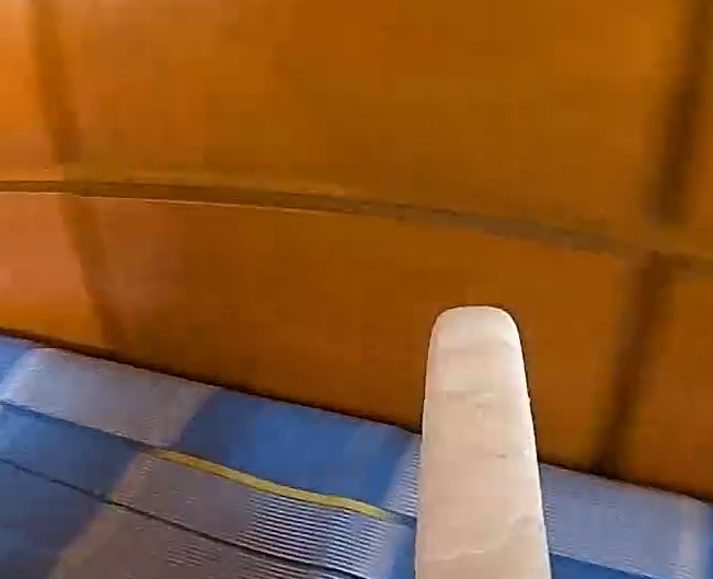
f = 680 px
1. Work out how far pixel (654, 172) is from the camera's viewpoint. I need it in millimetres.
Close to 298 millimetres.
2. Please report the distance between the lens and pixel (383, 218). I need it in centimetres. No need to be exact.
37 centimetres.
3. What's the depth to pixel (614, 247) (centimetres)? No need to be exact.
About 33 centimetres from the camera.
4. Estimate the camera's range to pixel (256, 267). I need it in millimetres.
The depth is 428 millimetres.
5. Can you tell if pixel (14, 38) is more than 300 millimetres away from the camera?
yes
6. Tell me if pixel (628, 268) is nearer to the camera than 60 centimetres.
yes
